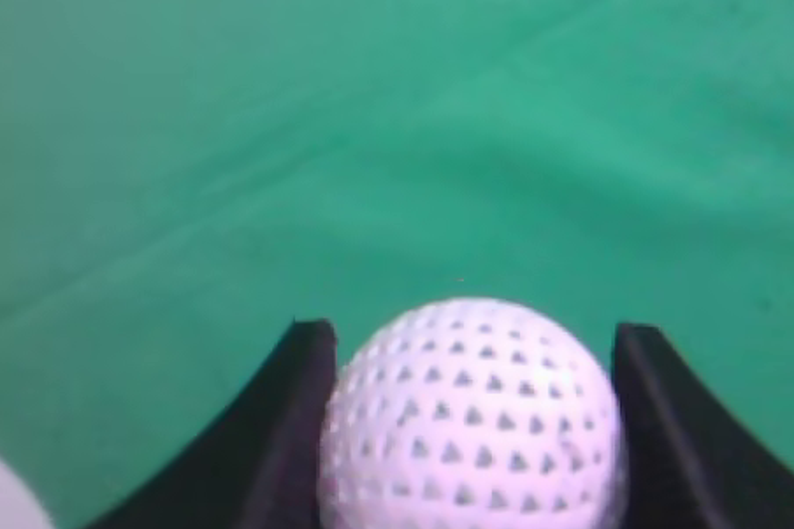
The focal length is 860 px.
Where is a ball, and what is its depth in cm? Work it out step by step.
Position in the image: (473, 450)
Endpoints: (322, 458), (619, 458)
Size in pixels = 619 − 322 = 297 px
True size ≈ 3.3 cm
Depth = focal length × true size / size in pixels = 860 × 3.3 / 297 = 9.6 cm
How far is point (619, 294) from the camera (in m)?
0.207
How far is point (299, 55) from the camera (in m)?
0.201
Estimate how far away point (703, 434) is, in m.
0.089
